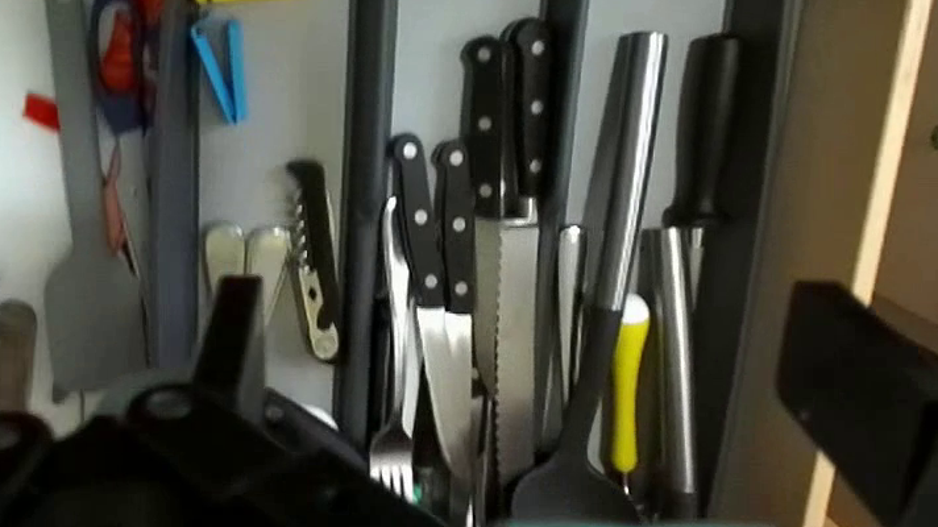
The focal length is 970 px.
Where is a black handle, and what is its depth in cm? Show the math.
Location: (712, 73)
Edge pixels: (691, 225), (715, 36)
Span in the image = √((715 - 691)² + (225 - 36)²) = 191 px
Actual span ≈ 10.9 cm
Distance = focal length × actual span / span in the image = 970 × 10.9 / 191 = 55.4 cm
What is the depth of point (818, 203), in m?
0.533
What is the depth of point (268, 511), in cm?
9.0
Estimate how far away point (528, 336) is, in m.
0.576
